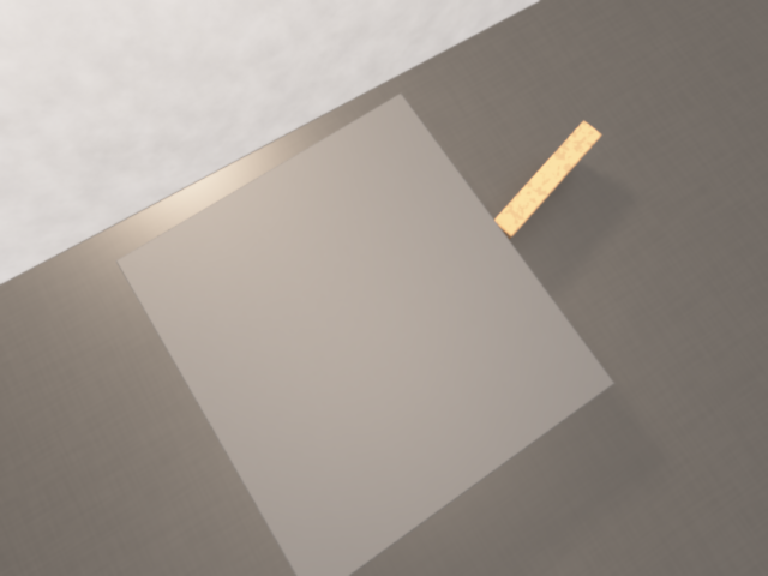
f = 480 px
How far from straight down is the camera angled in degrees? 11°
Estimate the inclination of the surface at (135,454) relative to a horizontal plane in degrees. 0°
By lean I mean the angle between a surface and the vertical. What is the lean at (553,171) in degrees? 90°
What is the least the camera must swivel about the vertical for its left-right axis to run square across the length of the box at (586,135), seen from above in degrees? 37°
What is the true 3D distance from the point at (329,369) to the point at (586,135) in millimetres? 213 millimeters
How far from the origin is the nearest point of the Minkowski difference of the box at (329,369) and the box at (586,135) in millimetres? 4 millimeters
